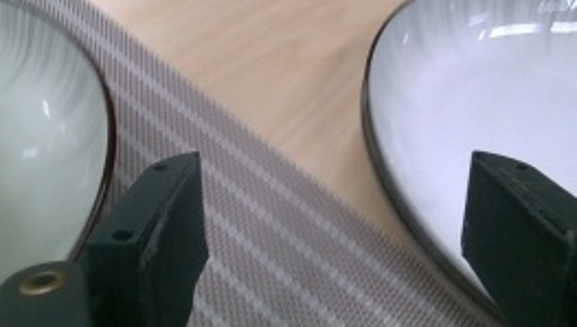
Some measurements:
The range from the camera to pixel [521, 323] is 0.080 metres.
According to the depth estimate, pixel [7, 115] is 0.179 metres from the camera.
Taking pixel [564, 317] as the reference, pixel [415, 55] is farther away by 0.128 metres.
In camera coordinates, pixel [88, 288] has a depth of 0.069 metres.
